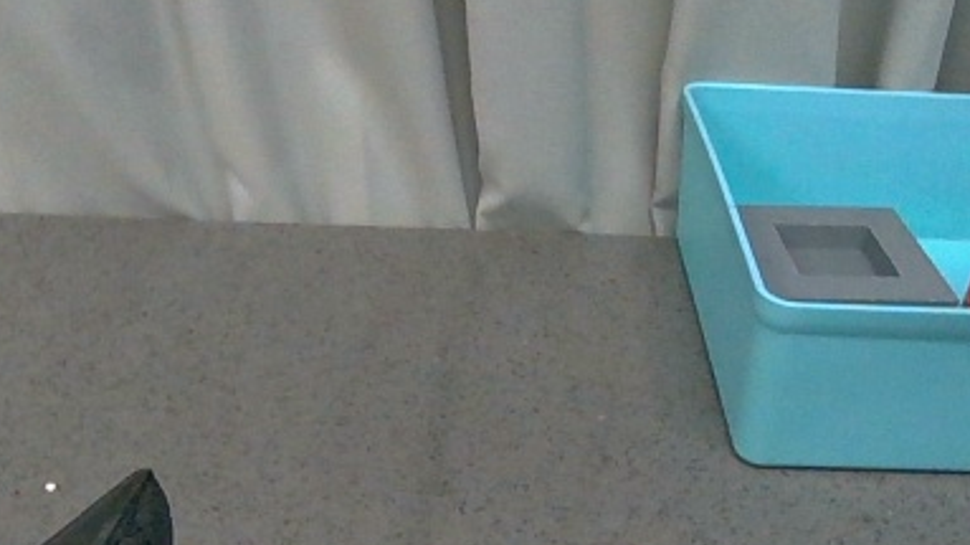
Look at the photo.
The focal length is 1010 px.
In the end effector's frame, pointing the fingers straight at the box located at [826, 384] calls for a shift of 14.4cm to the right and 18.9cm down.
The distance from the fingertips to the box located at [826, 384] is 38.0cm.
